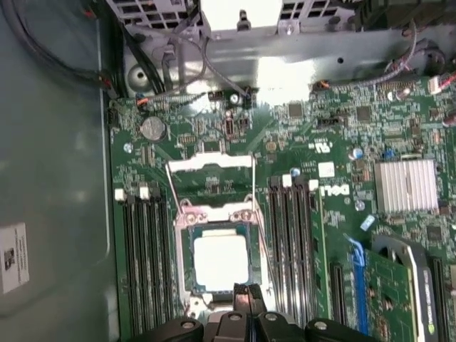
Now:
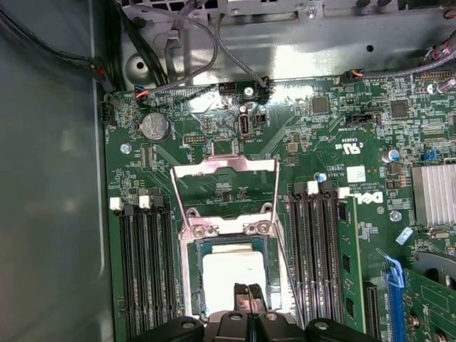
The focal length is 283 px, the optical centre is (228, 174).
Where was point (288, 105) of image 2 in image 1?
[268, 110]
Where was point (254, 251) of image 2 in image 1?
[238, 235]
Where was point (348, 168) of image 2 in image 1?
[319, 164]
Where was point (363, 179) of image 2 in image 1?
[332, 174]
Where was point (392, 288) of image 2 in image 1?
[356, 267]
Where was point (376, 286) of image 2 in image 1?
[343, 265]
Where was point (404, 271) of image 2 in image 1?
[364, 251]
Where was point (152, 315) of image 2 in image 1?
[150, 291]
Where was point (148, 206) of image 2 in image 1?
[147, 197]
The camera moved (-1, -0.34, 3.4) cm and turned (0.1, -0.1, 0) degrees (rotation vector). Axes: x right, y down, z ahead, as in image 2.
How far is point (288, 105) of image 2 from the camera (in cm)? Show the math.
Match in image 1: (268, 110)
Lens distortion: small
Without the rotation = (268, 110) rotated by (-0.1, 0.1, 0) degrees = (268, 111)
Shift in x = 268 - 288 = -20 px
Pixels from centre = 268 - 228 = 40 px
Depth = (focal length * move right - pixels from centre * move ahead) / shift = (283 * (-1) - 40 * 3.4) / (-20) = (-283 - 136) / (-20) = -419 / (-20) = 20.9 cm
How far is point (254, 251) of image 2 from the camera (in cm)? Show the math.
Match in image 1: (238, 235)
Lens distortion: small
Without the rotation = (238, 235) rotated by (-0.1, 0.1, 0) degrees = (238, 236)
Shift in x = 238 - 254 = -16 px
Pixels from centre = 238 - 228 = 10 px
Depth = (focal length * move right - pixels from centre * move ahead) / shift = (283 * (-1) - 10 * 3.4) / (-16) = (-283 - 34) / (-16) = -317 / (-16) = 19.8 cm
